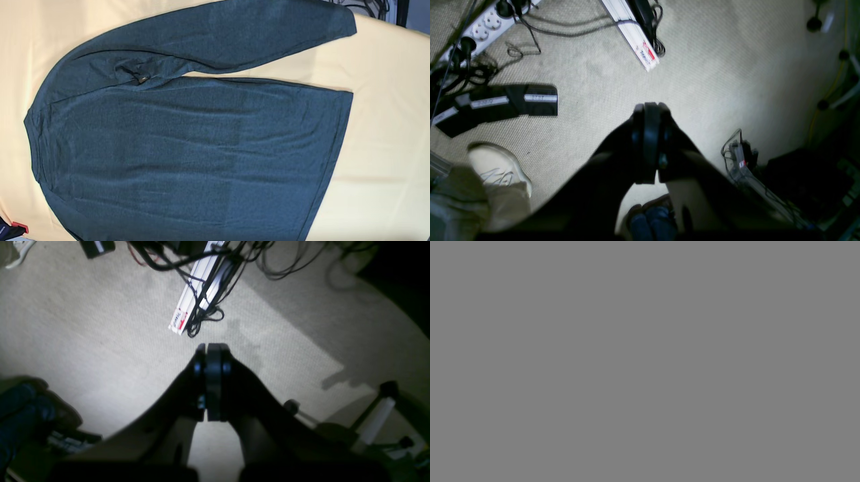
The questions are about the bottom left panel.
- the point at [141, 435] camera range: 55 mm
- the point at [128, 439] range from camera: 53 mm
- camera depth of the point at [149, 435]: 55 mm
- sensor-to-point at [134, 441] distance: 52 mm
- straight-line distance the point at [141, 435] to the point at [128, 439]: 4 mm
